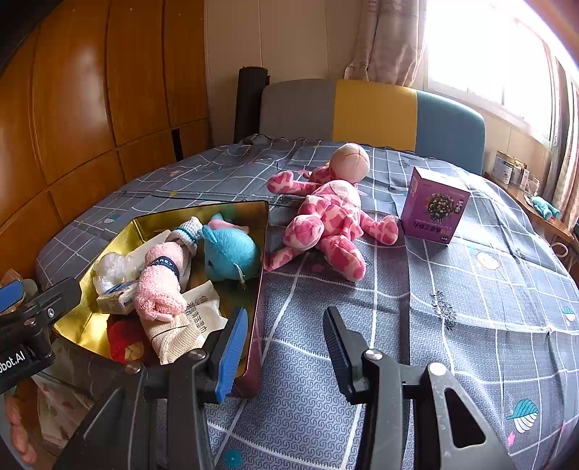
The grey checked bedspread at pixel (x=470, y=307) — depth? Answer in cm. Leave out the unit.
23.0

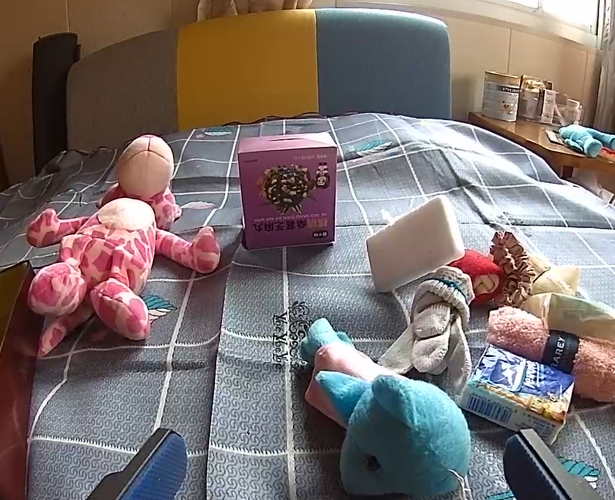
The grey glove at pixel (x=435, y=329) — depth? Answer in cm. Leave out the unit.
26.5

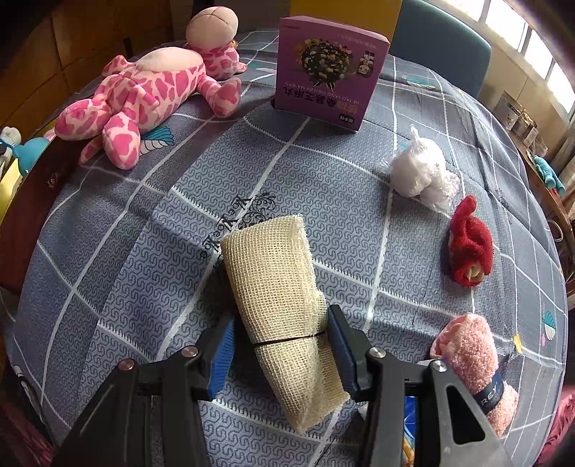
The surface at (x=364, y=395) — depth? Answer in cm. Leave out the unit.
6.3

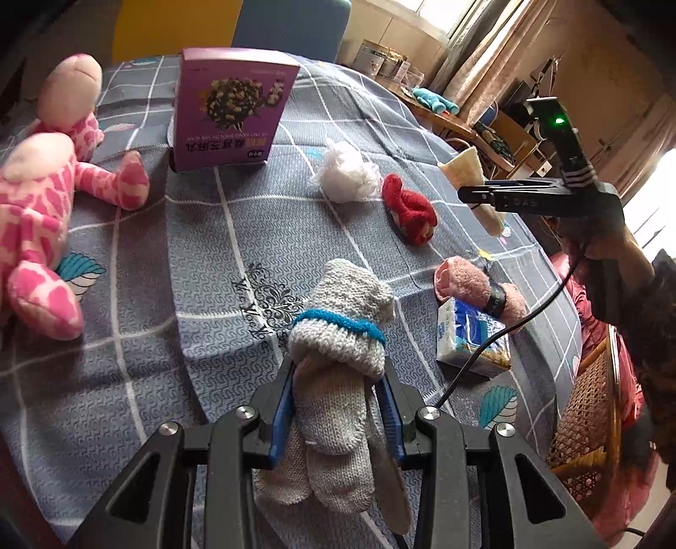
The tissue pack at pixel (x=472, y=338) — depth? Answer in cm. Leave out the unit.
18.5

